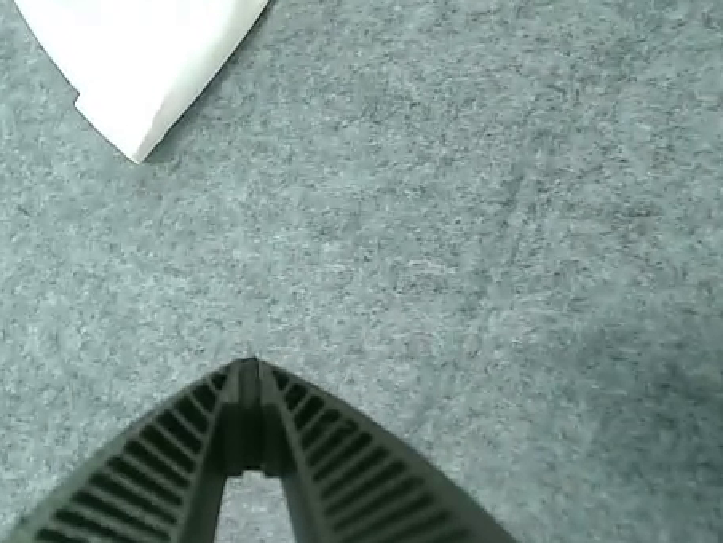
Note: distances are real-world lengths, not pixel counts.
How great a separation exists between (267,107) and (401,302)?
109 mm

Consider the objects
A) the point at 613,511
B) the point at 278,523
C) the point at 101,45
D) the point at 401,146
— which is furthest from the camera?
the point at 101,45

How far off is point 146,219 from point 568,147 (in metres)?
0.178

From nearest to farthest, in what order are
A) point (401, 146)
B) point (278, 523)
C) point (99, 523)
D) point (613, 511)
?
point (99, 523)
point (613, 511)
point (278, 523)
point (401, 146)

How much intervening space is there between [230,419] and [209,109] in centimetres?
23.3

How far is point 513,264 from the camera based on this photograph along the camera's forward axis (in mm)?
265

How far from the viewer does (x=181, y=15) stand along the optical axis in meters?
0.307

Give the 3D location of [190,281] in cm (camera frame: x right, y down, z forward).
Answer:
(-7.2, 0.4, 29.9)

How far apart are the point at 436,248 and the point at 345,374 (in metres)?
0.058

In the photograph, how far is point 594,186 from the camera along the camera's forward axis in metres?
0.266

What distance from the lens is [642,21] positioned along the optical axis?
0.280m

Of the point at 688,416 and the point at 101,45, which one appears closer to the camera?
the point at 688,416

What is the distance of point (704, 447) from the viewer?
233mm

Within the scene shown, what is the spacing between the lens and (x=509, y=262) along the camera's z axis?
26.6 centimetres

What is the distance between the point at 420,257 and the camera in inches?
10.83

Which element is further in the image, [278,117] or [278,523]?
[278,117]

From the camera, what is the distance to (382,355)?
26.8cm

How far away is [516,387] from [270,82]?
0.168 metres

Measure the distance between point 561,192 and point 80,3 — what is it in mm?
230

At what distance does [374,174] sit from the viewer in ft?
0.954

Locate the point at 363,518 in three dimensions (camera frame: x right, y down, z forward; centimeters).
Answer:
(0.0, 3.1, 9.1)

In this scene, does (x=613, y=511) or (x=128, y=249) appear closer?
(x=613, y=511)

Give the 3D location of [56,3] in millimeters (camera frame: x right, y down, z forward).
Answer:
(-142, -125, 325)
